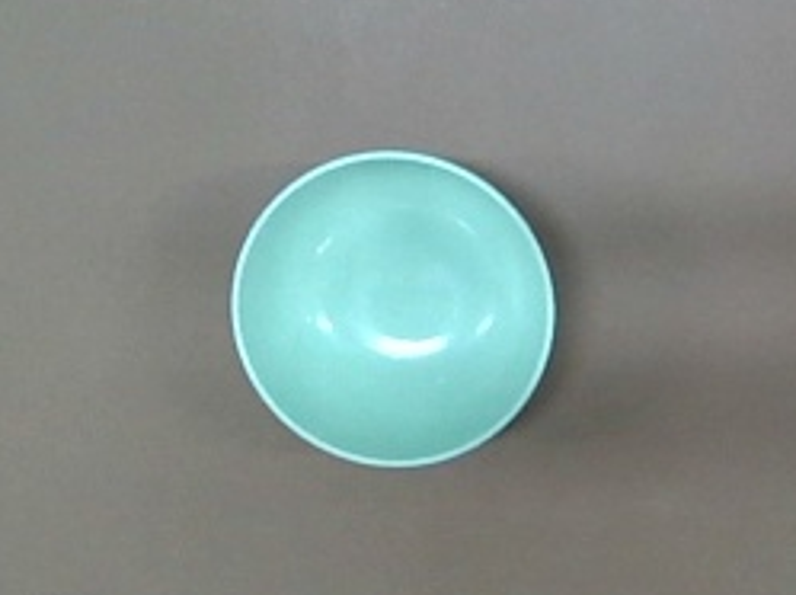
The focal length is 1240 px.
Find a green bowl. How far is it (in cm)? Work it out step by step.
Position in the image: (388, 295)
Edges: (231, 308), (554, 308)
Apparent size = 554 - 231 = 323 px
True size ≈ 13.6 cm
Depth = focal length * true size / apparent size = 1240 * 13.6 / 323 = 52.2 cm
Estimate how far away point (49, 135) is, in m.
0.563
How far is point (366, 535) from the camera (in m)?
0.588
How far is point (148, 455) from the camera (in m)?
0.584
